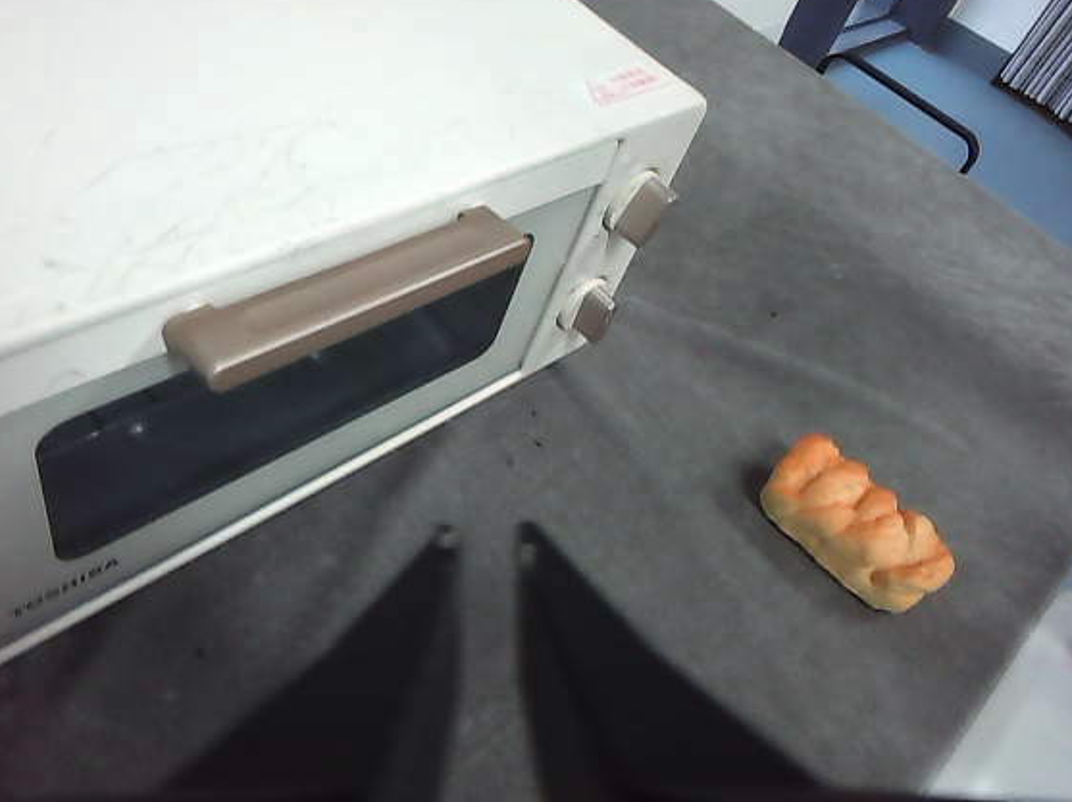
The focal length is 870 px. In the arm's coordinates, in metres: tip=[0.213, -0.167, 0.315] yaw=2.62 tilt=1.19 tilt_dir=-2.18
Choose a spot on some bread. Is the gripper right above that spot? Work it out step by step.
Bread: at (859, 520)
Spot straight below the gripper: below the picture
Gap right in the picture ~ 0.258 m
Gap up in the picture ~ 0.216 m
Picture right, in the arm's axes = (cos(yaw), sin(yaw)) = (cos(2.62), sin(2.62)) = (-0.867, 0.498)
Picture up, in the arm's axes = (-sin(yaw), cos(yaw)) = (-0.498, -0.867)
Move = gap right * picture right + gap up * picture up = 0.258 * (-0.867, 0.498) + 0.216 * (-0.498, -0.867) = (-0.331, -0.059) m
Goal = tip + move = (0.213, -0.167) + (-0.331, -0.059) = (-0.118, -0.226) m
Length of the move = sqrt((-0.331)**2 + (-0.059)**2) = 0.336 m
Lined up (within 0.02 m)? 0.336 >= 0.02, so no
